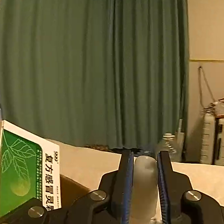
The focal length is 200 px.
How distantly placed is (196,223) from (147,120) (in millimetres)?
2433

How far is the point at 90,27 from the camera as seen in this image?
2.03 m

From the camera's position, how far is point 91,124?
220.7cm

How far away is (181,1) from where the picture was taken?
1.97 meters

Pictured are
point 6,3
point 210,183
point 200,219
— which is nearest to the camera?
point 200,219

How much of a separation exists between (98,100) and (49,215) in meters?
2.24

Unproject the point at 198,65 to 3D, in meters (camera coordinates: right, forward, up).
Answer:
(0.920, 2.017, 0.500)

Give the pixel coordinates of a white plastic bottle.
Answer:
[140, 212]

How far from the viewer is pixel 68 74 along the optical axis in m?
1.78

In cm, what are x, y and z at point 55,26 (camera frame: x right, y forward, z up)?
(-49.4, 154.9, 69.9)

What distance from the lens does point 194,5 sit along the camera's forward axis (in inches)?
75.23

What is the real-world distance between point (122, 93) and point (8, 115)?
5.082 feet

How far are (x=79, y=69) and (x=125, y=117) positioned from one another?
3.101 feet

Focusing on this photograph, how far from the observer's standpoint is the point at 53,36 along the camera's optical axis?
1556mm

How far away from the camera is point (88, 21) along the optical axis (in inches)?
78.23

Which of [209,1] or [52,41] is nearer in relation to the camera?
[52,41]

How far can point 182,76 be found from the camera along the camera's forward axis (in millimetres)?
2140

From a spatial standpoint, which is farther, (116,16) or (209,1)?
(116,16)
